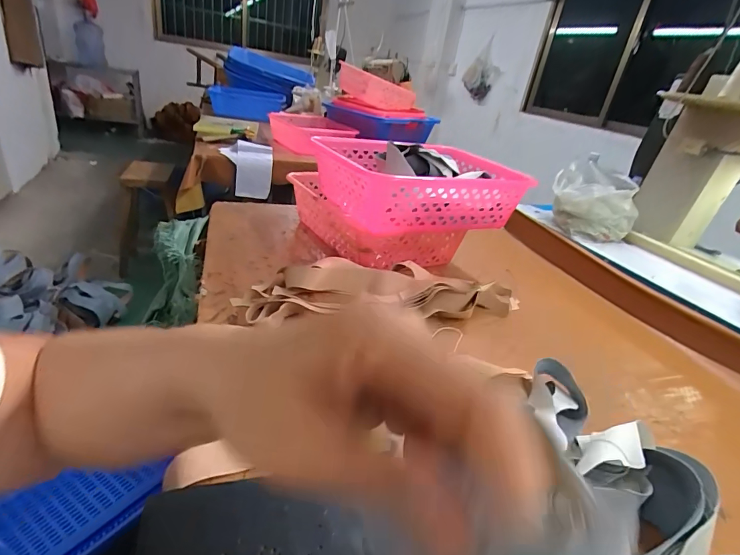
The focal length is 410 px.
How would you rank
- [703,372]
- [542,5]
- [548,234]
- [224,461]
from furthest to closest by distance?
[542,5] → [548,234] → [703,372] → [224,461]

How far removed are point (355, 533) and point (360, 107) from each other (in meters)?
1.753

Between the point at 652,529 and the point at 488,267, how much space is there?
0.713 m

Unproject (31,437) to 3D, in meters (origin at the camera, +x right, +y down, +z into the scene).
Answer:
(-0.217, 0.103, 0.260)

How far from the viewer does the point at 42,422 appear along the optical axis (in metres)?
0.259

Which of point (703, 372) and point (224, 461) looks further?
point (703, 372)

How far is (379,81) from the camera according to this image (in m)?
1.732

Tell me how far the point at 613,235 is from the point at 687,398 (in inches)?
19.87

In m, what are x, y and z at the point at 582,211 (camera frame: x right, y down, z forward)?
(0.558, -0.173, 1.067)

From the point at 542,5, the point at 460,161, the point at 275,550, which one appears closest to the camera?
the point at 275,550

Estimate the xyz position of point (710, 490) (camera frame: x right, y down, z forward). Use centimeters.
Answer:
(32.9, 20.6, 39.2)

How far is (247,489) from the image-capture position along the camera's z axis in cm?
38.3

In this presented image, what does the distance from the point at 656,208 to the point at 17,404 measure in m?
1.322

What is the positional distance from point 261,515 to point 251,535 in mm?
16

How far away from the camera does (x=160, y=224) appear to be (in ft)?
3.095

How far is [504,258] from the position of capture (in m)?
1.109

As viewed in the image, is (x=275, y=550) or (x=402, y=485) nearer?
(x=402, y=485)

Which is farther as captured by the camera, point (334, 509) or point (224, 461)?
point (224, 461)

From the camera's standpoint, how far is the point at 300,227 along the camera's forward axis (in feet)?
3.424

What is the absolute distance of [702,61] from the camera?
87.4 centimetres

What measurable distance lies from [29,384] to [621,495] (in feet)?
1.700

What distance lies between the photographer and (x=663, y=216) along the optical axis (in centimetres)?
107.6

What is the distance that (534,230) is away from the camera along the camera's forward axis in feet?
3.762
